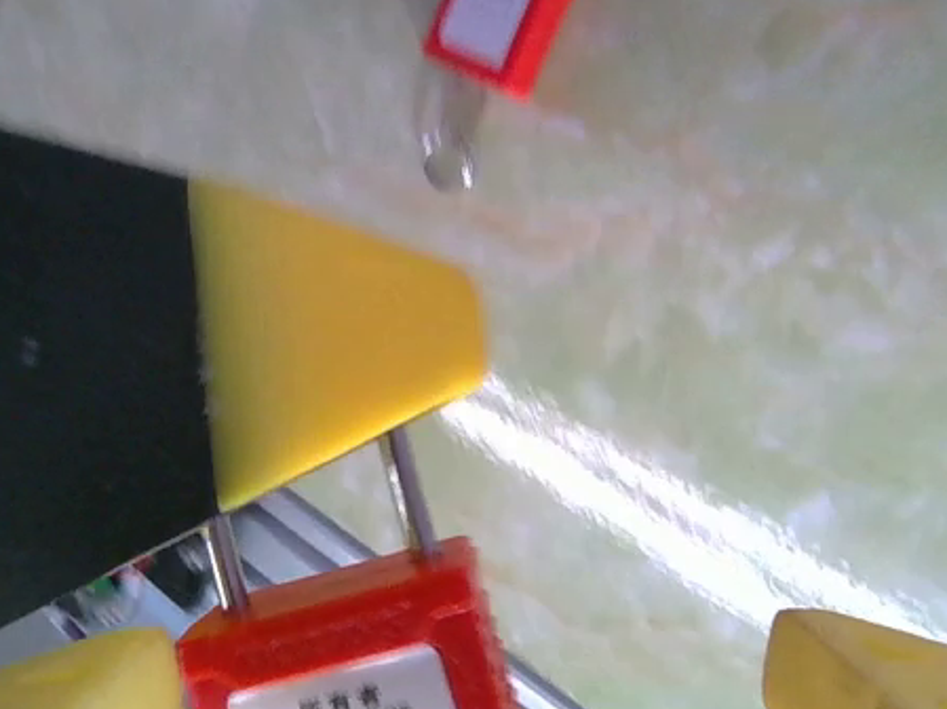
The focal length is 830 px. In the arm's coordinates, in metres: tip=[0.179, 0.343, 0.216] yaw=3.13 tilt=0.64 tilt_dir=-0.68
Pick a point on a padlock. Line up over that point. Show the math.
Padlock: pixel (353, 699)
Where the gripper would land: (492, 641)
Gap right in the picture ≈ -0.016 m
Gap up in the picture ≈ -0.007 m
Picture right, in the arm's axes = (cos(yaw), sin(yaw)) = (cos(3.13), sin(3.13)) = (-1.000, 0.012)
Picture up, in the arm's axes = (-sin(yaw), cos(yaw)) = (-0.012, -1.000)
Move = gap right · picture right + gap up · picture up = -0.016 · (-1.000, 0.012) + (-0.007) · (-0.012, -1.000) = (0.016, 0.007) m
Goal = tip + move = (0.179, 0.343) + (0.016, 0.007) = (0.195, 0.350) m
Length of the move = √(0.016² + 0.007²) = 0.017 m
Lined up already (within 0.02 m)? 0.017 < 0.02, so yes
